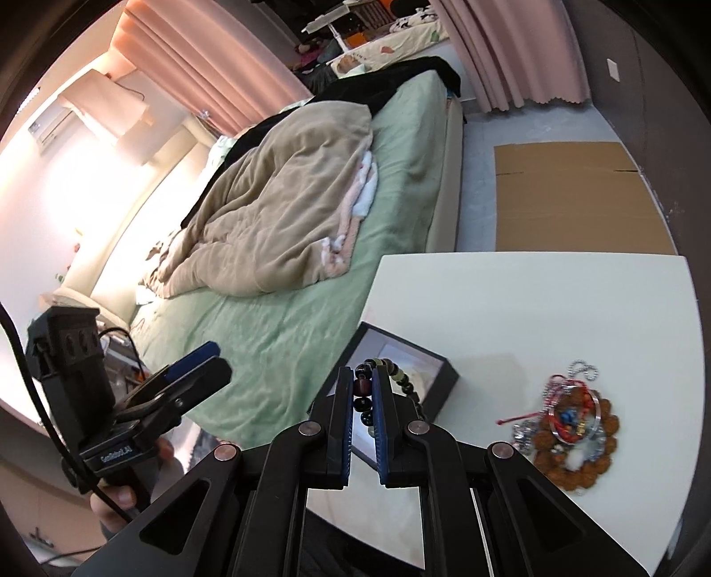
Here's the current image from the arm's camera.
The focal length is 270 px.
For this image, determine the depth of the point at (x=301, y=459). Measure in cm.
6.5 cm from the camera.
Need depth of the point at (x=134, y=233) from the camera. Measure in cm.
143.3 cm from the camera.
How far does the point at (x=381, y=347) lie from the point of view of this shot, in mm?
The depth is 280 mm.
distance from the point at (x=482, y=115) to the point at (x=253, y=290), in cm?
158.6 cm
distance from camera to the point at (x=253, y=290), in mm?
Its depth is about 498 mm.
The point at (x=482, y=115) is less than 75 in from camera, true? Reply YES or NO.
YES
